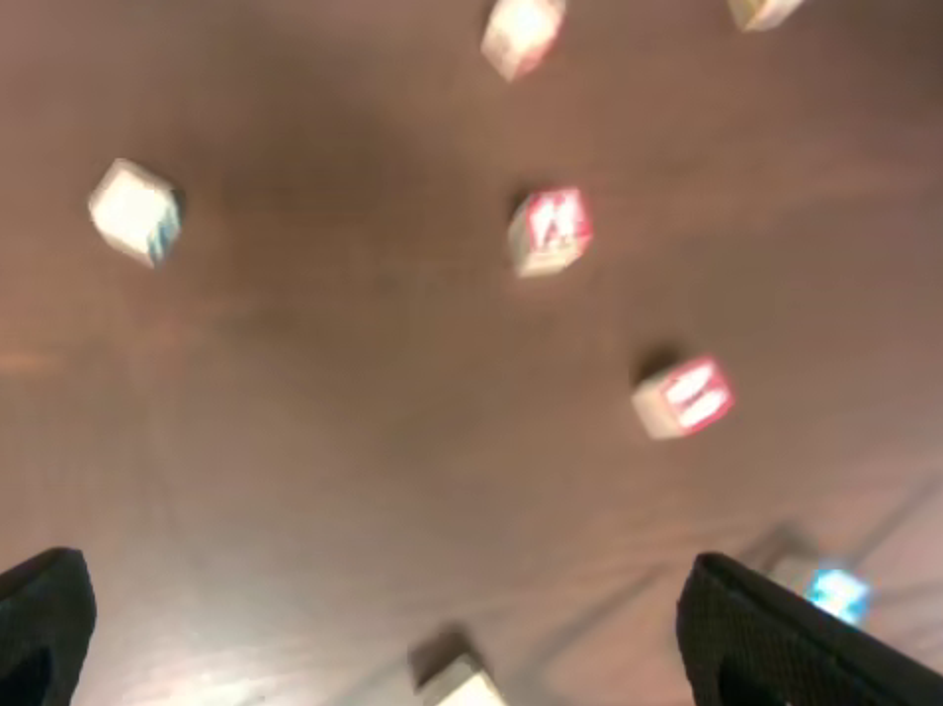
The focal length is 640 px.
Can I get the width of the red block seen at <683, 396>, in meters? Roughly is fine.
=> about 0.05 meters
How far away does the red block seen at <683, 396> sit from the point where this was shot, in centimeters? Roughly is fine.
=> about 33 centimeters
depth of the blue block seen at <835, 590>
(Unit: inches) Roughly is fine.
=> about 13 inches
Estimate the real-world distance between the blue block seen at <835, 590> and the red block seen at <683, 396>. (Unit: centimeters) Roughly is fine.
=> about 13 centimeters
